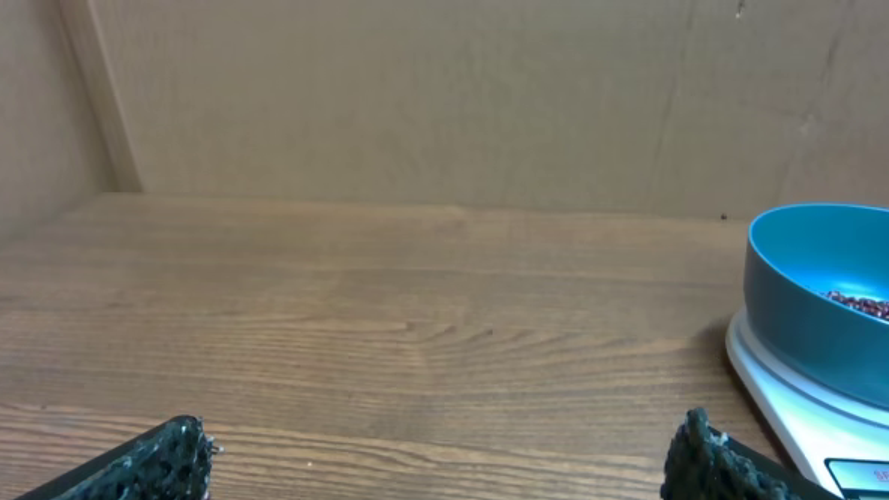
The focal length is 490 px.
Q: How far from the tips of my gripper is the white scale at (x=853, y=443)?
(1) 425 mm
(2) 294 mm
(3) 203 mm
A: (2)
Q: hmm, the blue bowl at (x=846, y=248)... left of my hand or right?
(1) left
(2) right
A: (2)
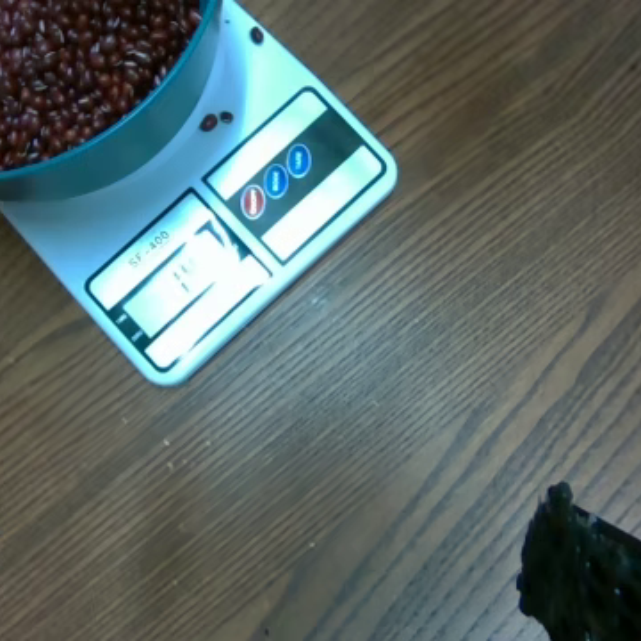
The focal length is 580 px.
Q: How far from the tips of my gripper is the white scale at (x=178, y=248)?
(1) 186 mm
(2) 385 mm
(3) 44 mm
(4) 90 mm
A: (1)
